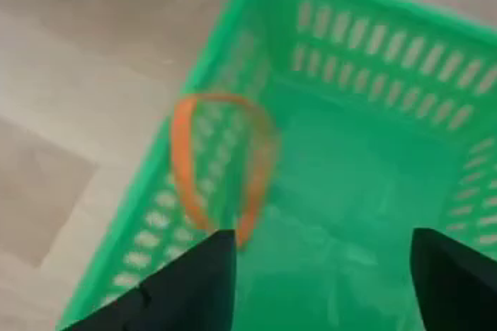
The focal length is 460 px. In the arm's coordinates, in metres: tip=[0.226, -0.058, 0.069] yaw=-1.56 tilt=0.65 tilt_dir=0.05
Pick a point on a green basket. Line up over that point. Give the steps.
Green basket: at (391, 181)
Spot straight below the gripper: (309, 271)
Offset right in the picture ≈ 0.036 m
Offset up in the picture ≈ 0.038 m
Picture right, in the arm's axes = (cos(yaw), sin(yaw)) = (cos(-1.56), sin(-1.56)) = (0.011, -1.000)
Picture up, in the arm's axes = (-sin(yaw), cos(yaw)) = (1.000, 0.011)
Move = offset right × picture right + offset up × picture up = 0.036 × (0.011, -1.000) + 0.038 × (1.000, 0.011) = (0.038, -0.036) m
Target = tip + move = (0.226, -0.058) + (0.038, -0.036) = (0.264, -0.094) m
Length of the move = √(0.038² + (-0.036)²) = 0.052 m
Lined up to begin with (within 0.02 m)? 0.052 ≥ 0.02, so no
